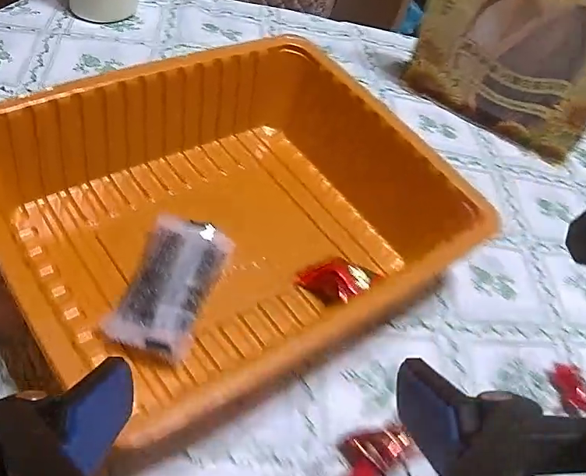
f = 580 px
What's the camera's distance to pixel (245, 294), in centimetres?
33.7 centimetres or so.
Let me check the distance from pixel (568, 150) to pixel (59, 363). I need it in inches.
It's about 19.6 inches.
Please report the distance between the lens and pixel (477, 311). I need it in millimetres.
Around 379 millimetres.
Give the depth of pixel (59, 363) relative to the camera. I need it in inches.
Roughly 8.3 inches from the viewpoint.
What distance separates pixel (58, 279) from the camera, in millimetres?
Pixel (58, 279) sits about 306 millimetres away.
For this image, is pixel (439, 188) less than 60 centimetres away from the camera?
yes
